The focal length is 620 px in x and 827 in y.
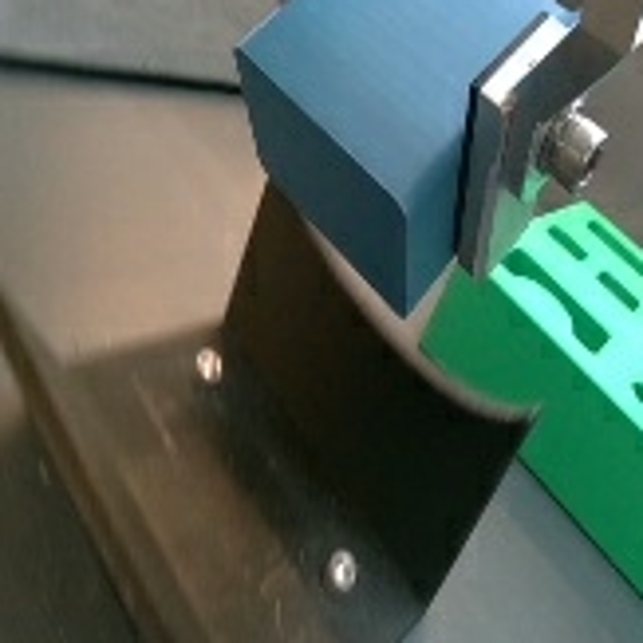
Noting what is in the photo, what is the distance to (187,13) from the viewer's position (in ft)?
1.33

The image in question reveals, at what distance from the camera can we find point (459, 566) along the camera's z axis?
243mm

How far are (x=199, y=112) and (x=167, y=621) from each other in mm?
299

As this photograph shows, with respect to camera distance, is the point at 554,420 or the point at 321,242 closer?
the point at 321,242

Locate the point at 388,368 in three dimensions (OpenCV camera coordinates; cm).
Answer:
(2.3, 1.2, 21.1)

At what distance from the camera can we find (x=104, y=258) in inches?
10.55

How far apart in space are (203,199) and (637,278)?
0.956ft

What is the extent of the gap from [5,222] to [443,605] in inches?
8.05

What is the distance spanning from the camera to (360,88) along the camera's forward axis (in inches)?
4.64

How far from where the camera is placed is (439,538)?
0.674ft

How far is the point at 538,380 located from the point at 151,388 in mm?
179

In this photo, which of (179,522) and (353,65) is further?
(179,522)

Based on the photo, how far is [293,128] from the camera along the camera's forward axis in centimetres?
12.4

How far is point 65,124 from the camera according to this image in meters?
0.32

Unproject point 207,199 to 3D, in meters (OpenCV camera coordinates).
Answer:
(-0.061, -0.050, 0.334)

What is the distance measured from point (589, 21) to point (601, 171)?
0.52 meters

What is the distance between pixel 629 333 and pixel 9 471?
30.1 cm

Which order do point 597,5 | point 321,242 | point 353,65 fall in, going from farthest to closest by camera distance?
1. point 321,242
2. point 353,65
3. point 597,5

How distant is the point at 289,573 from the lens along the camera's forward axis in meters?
0.20

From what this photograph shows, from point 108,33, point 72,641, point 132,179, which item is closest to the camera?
point 72,641

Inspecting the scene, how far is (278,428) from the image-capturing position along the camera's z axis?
0.779 feet

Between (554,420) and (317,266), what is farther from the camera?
(554,420)

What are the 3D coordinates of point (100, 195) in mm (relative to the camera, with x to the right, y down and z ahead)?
(-103, -45, 295)
